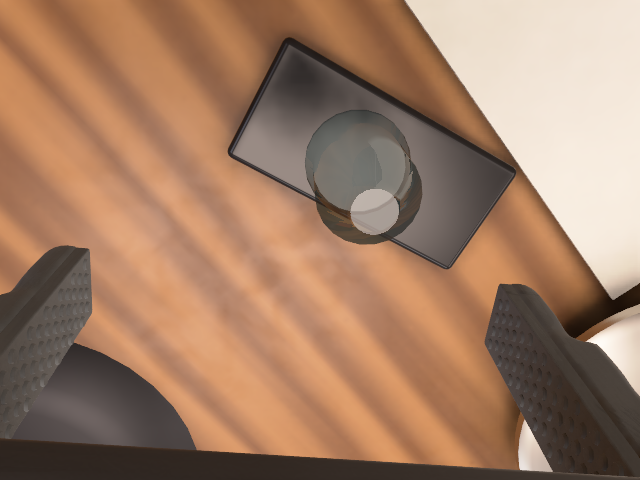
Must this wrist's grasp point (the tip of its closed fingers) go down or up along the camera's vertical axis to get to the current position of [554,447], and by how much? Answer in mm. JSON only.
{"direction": "down", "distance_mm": 28}

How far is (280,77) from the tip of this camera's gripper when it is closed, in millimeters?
166

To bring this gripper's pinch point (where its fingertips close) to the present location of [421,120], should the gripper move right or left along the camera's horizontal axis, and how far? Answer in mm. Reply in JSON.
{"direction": "right", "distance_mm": 60}

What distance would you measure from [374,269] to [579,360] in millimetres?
222

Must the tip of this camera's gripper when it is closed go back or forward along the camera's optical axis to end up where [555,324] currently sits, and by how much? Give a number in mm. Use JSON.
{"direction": "back", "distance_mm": 20}

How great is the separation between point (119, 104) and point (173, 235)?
77 mm

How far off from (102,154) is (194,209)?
0.06 metres

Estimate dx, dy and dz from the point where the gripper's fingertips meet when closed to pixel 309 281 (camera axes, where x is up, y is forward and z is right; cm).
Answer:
(-0.9, 18.6, 0.0)

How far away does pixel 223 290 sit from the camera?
349 mm

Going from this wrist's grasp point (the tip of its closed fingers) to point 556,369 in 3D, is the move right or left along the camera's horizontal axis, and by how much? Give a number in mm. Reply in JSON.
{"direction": "right", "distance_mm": 58}

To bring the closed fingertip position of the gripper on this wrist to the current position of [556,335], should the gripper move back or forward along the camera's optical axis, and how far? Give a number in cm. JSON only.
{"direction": "back", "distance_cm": 2.6}

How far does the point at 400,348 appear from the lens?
369 millimetres

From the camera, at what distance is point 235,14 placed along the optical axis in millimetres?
292

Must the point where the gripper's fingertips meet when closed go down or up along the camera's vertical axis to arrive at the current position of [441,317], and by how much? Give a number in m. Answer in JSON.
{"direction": "down", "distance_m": 0.032}

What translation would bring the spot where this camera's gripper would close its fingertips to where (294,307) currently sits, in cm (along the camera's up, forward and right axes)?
(-2.5, 19.2, -0.9)

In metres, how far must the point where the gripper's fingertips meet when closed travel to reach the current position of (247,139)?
0.16

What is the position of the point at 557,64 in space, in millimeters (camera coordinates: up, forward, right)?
(90, 299, 121)

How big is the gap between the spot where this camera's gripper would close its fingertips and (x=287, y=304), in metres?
0.19

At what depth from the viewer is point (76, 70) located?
0.982 ft

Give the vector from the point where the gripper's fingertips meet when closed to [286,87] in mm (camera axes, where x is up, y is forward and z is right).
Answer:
(94, 135, -10)
